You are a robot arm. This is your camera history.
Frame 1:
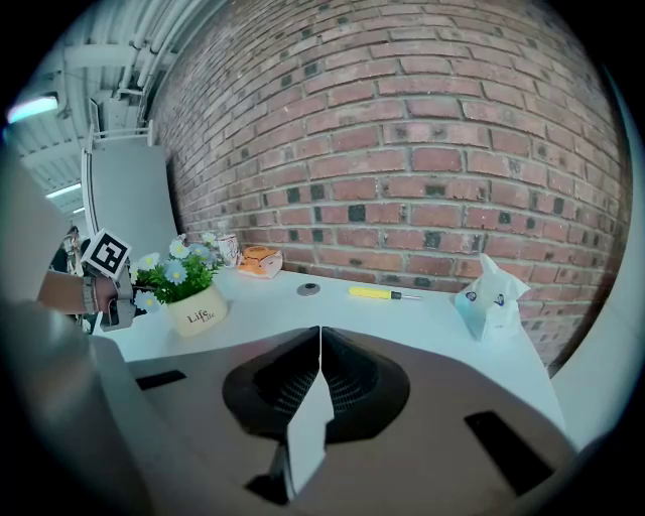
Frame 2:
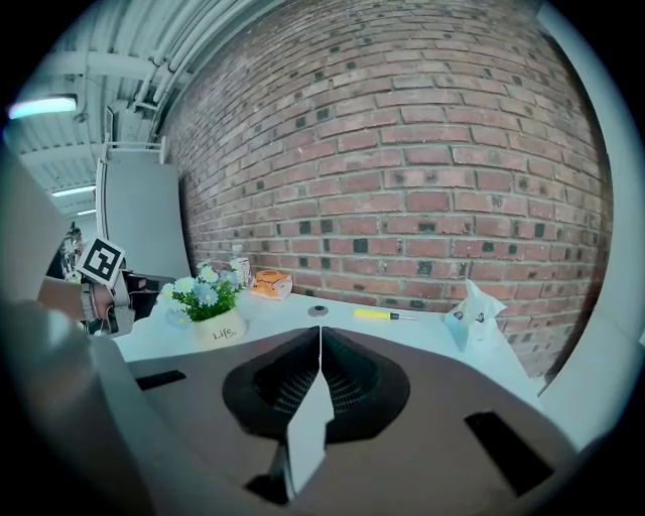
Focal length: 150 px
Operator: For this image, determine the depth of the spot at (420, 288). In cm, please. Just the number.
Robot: 37.5
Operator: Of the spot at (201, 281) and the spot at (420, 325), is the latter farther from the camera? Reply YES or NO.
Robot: YES.
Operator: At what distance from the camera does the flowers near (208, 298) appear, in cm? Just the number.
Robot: 24.1
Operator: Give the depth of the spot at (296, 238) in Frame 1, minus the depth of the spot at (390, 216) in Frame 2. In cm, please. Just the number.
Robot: 8.5
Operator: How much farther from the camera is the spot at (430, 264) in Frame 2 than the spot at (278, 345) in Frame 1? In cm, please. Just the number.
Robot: 27.3
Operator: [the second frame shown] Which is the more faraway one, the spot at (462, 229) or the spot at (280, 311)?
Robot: spot at (280, 311)
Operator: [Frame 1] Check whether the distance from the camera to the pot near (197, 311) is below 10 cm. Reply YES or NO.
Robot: NO.
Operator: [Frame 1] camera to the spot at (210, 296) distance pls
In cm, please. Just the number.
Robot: 24.9
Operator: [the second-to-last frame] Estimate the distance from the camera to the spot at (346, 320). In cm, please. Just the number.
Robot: 26.1
